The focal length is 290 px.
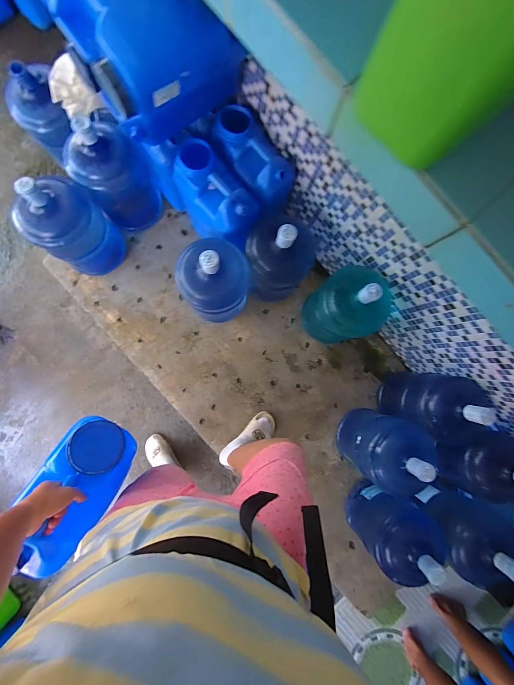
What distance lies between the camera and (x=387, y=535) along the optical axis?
1.12 m

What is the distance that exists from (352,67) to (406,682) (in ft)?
9.80

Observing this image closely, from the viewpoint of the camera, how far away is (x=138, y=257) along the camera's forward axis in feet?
4.85

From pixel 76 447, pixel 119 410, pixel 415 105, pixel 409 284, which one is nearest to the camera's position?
pixel 415 105

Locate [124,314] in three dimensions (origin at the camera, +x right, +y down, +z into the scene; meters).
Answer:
(-0.648, -0.137, 1.435)

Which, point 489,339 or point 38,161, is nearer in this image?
point 489,339

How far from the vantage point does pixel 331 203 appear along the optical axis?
1132 mm

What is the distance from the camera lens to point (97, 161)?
1.09 m

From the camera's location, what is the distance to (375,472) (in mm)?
1096

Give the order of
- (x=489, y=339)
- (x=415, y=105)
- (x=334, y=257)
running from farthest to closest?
(x=334, y=257), (x=489, y=339), (x=415, y=105)

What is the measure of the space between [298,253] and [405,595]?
7.746 ft

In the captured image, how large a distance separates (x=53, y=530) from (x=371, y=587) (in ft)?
5.56

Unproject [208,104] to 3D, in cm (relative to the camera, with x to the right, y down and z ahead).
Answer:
(-17.4, -86.5, 106.6)

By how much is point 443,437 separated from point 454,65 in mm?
1298

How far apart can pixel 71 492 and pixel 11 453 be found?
4.759ft

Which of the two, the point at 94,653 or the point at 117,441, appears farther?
the point at 117,441

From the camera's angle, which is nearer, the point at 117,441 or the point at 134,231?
the point at 117,441

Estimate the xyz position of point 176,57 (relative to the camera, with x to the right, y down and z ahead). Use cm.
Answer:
(-20.7, -73.0, 75.2)

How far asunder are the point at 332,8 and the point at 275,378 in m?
1.24

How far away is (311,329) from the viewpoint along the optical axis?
58.73 inches

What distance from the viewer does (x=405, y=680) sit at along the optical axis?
1.82 metres

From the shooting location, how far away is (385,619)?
1.69 meters

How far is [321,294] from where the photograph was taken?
1149 millimetres
